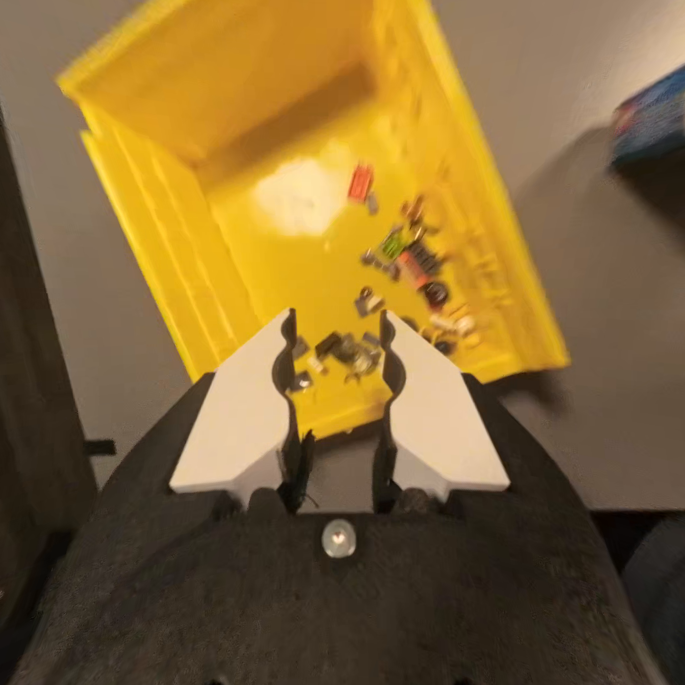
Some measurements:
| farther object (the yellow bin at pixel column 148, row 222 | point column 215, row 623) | The yellow bin at pixel column 148, row 222 |
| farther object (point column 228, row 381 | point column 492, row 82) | Point column 492, row 82 |
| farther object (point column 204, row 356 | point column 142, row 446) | Point column 204, row 356 |
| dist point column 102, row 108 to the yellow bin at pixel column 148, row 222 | 86 mm |
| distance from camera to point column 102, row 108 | 201 mm |
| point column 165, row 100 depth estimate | 214 mm |
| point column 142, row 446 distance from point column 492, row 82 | 328 mm |
